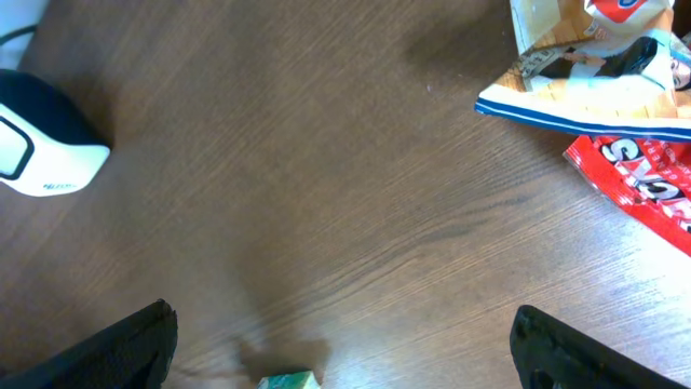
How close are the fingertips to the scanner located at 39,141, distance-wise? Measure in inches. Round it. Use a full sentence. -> The straight-line distance between the gripper tips and the scanner located at 39,141 is 15 in.
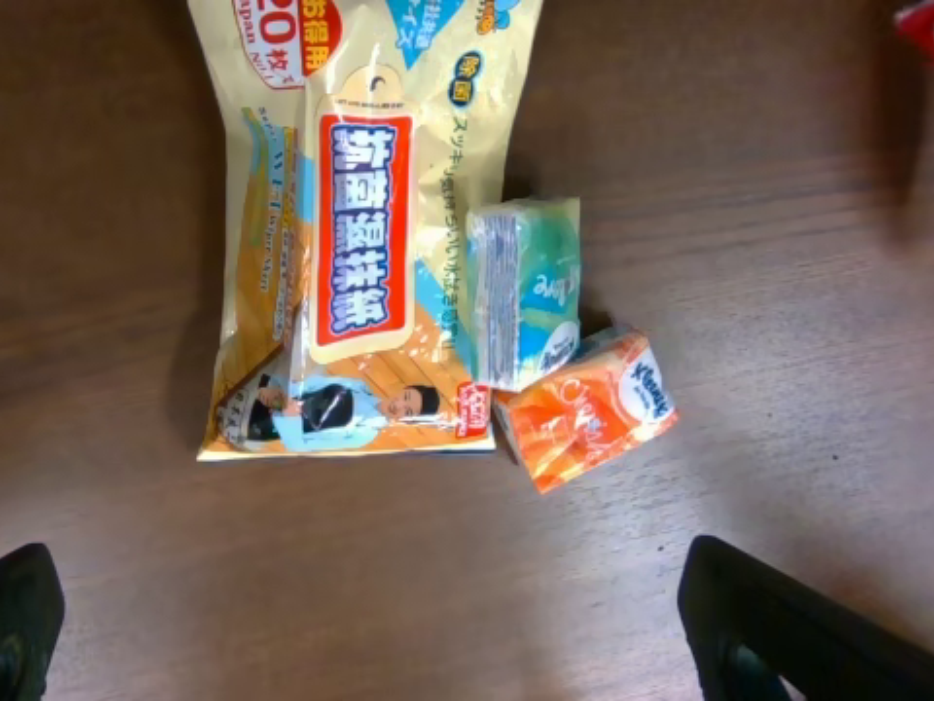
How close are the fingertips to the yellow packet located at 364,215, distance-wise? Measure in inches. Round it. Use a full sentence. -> The straight-line distance between the gripper tips and the yellow packet located at 364,215 is 7 in.
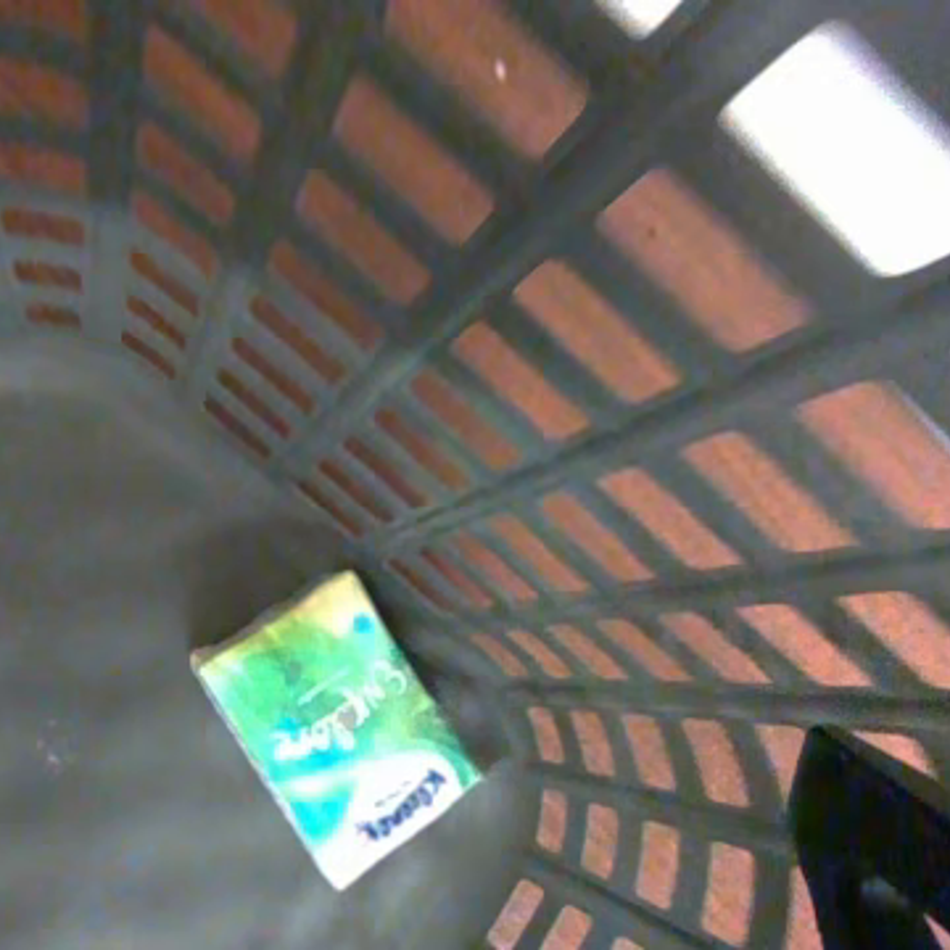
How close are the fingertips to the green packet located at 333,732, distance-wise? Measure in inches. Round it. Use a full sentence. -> The straight-line distance between the gripper tips and the green packet located at 333,732 is 6 in.
